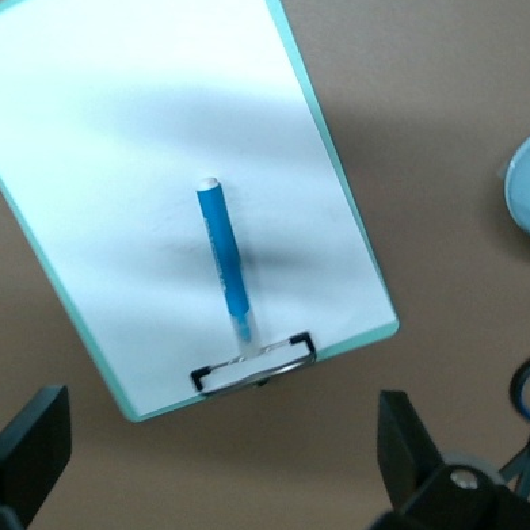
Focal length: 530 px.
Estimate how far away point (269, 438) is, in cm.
41.4
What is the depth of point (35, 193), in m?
0.360
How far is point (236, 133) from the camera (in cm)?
34.6
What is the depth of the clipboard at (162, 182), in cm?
36.9
